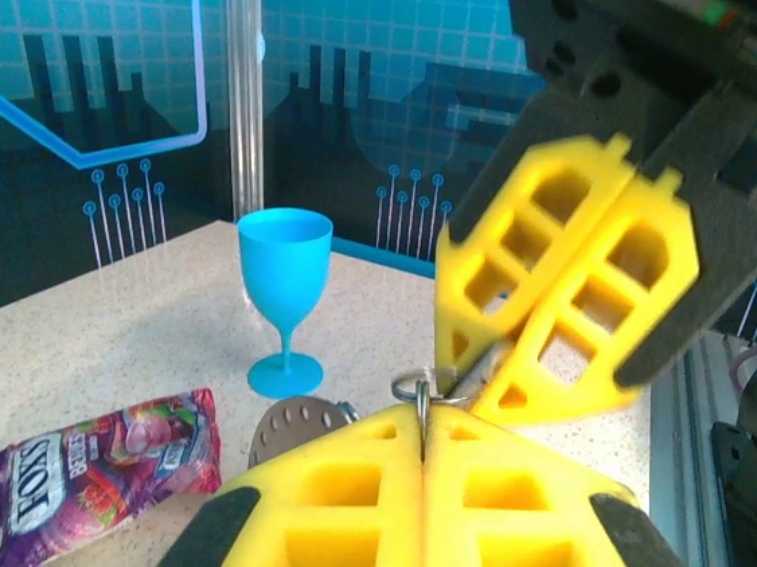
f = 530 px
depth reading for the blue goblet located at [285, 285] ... 449 millimetres
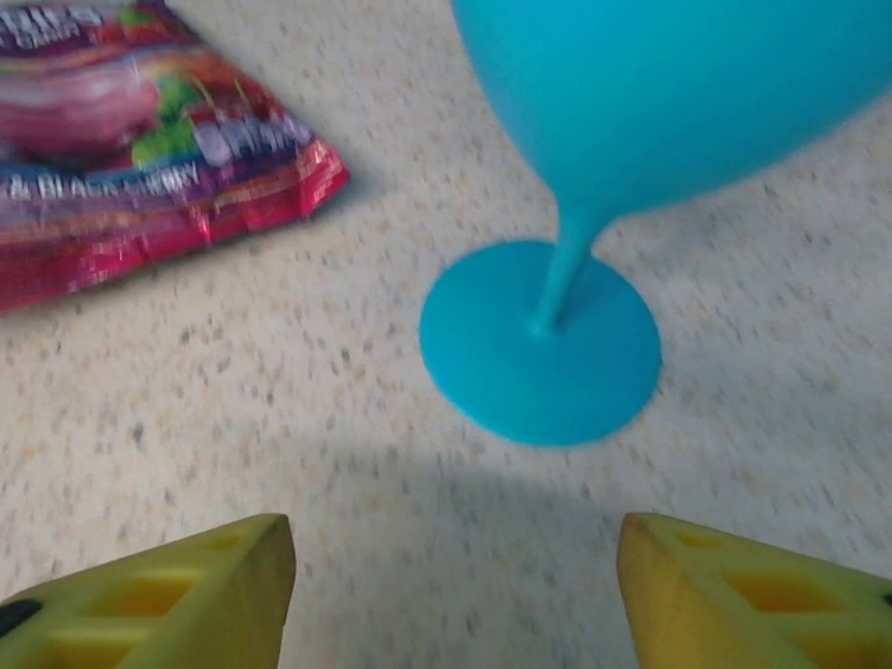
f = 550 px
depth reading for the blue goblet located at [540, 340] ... 164 millimetres
